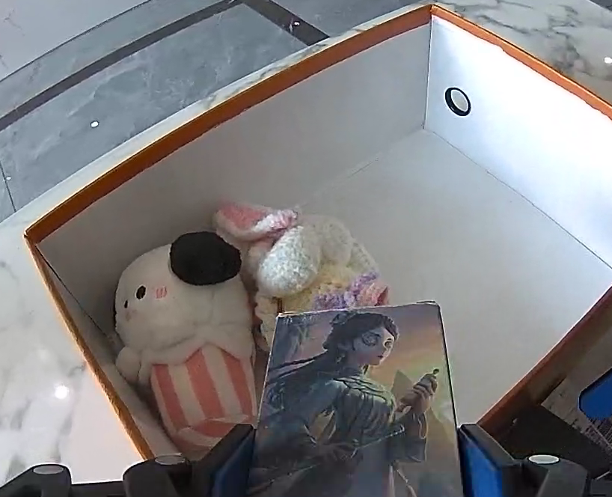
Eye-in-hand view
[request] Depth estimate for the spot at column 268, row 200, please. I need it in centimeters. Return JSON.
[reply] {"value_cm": 35.9}
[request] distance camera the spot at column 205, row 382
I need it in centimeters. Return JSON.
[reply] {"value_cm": 25.8}
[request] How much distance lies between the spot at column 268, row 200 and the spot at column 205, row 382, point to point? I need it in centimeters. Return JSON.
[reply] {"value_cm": 14.0}
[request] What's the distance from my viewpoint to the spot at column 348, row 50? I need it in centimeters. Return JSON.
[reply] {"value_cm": 31.8}
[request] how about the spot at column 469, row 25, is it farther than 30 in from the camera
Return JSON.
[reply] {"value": false}
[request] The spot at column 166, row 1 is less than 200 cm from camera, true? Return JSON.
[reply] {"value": true}
